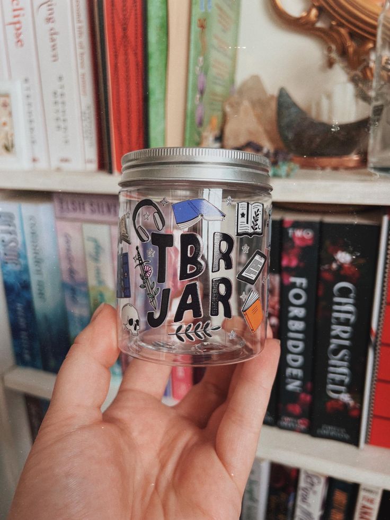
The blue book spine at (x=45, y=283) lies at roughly 24.1 inches from the camera.
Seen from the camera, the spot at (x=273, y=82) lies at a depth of 23.2 inches.
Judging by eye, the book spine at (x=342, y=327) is 20.3 inches from the camera.
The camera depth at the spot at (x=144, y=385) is 21.1 inches.
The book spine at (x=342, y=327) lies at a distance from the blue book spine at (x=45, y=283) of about 12.7 inches.
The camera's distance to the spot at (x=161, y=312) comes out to 16.9 inches.
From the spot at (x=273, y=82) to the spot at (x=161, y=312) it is 11.9 inches.
